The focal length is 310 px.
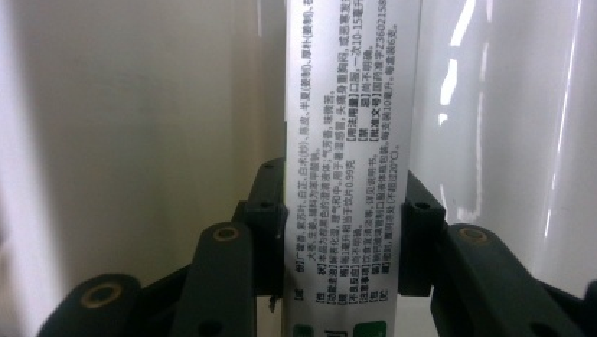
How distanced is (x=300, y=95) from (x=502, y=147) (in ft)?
0.459

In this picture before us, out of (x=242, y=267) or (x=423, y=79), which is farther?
(x=423, y=79)

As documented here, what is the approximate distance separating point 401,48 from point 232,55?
11.2 cm

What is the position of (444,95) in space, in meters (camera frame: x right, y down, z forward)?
(0.075, -0.037, 0.160)

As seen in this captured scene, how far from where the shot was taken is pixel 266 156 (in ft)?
0.567

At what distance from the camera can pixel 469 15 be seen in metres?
0.151

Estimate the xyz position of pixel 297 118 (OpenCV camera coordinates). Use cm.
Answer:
(0.0, -1.1, 7.3)

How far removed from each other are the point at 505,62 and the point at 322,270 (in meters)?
0.146

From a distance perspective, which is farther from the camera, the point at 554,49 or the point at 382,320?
the point at 554,49

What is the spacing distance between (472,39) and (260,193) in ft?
0.449

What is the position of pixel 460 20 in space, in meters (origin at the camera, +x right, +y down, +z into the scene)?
(0.079, -0.072, 0.152)

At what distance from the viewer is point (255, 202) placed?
0.267 feet

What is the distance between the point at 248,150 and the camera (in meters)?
0.172

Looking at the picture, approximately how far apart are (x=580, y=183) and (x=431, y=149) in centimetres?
8.0

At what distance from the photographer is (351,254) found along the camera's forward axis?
0.253 feet

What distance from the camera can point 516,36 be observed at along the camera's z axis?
15.1 cm

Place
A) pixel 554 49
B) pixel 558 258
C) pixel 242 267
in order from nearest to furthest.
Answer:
1. pixel 242 267
2. pixel 554 49
3. pixel 558 258

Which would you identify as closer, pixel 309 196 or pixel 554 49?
pixel 309 196

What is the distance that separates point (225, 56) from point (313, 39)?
105 mm

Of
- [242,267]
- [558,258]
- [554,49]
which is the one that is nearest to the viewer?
[242,267]

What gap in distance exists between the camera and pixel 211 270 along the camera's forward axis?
0.061 metres

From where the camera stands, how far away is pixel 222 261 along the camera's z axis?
0.208ft

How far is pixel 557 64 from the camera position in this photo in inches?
6.01
